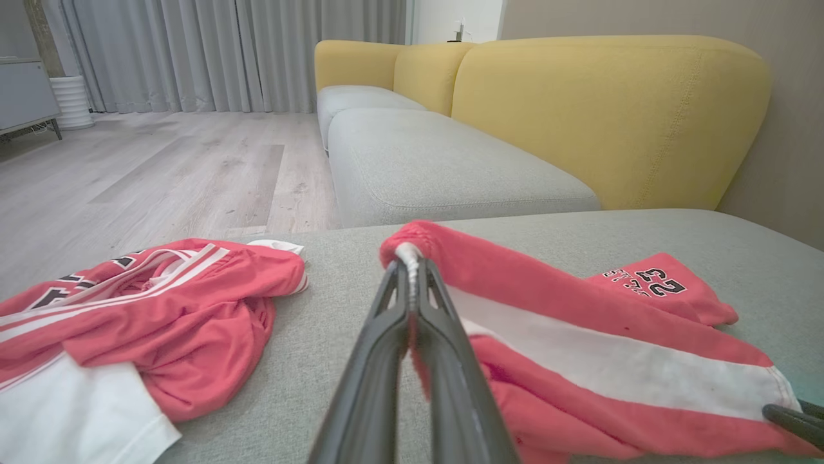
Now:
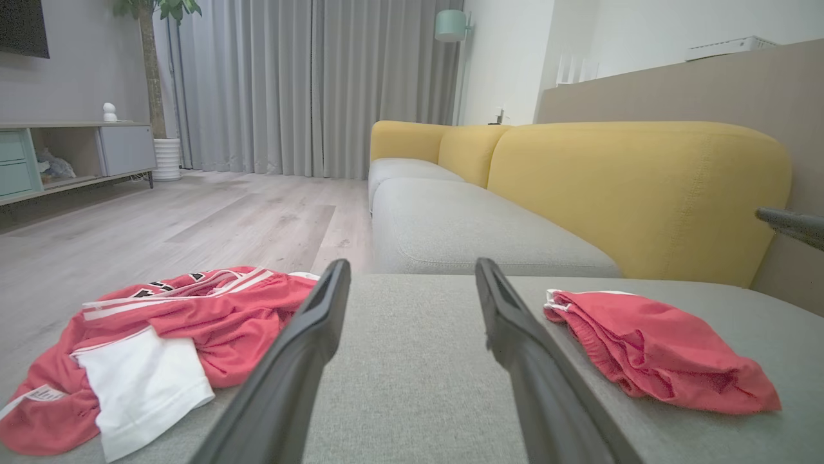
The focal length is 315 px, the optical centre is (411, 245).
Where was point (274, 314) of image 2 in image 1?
[242, 309]
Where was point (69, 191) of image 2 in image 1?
out of view
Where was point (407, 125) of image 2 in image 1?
[355, 46]
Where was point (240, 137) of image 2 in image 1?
[157, 68]
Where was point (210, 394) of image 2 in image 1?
[175, 438]
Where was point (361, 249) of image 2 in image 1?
[321, 193]
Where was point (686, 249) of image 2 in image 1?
[666, 175]
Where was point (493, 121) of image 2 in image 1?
[452, 38]
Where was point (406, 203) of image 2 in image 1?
[369, 139]
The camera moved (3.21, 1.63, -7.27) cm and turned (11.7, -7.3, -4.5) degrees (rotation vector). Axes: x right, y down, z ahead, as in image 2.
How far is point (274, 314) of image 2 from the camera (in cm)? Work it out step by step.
Same point in image 1: (242, 309)
Lens distortion: small
With the camera's turn undone = (242, 309) rotated by (-11.7, 7.3, 4.5) degrees = (276, 361)
Parallax in y = 361 - 314 = 47 px
Pixels from centre = 361 - 245 = 116 px
Depth = (focal length · move down - pixels from centre · move ahead) / parallax = (315 · 1.63 - 116 · (-7.27)) / 47 = (513.45 - (-843.32)) / 47 = 1356.77 / 47 = 28.9 cm
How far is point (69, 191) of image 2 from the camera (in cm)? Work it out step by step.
Same point in image 1: out of view, so can't triangulate
Depth ≈ 216.6 cm
